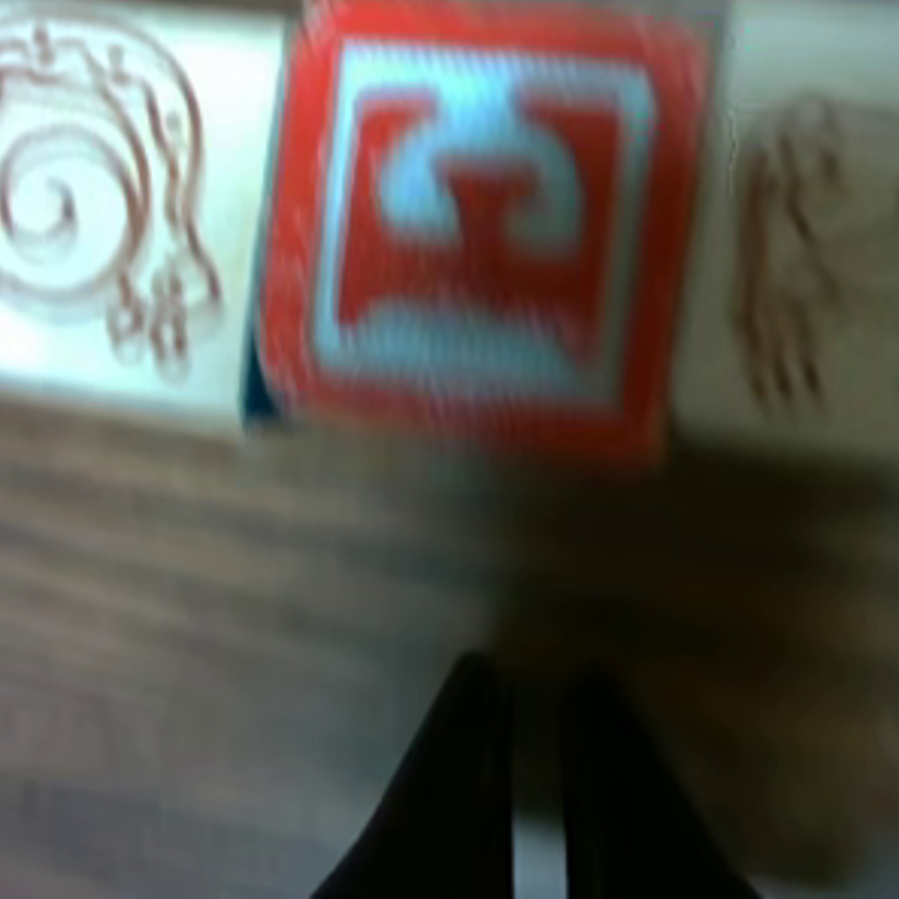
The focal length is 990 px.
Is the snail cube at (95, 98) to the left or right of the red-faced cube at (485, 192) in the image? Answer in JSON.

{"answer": "left"}

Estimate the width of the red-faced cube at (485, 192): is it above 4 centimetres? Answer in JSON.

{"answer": false}

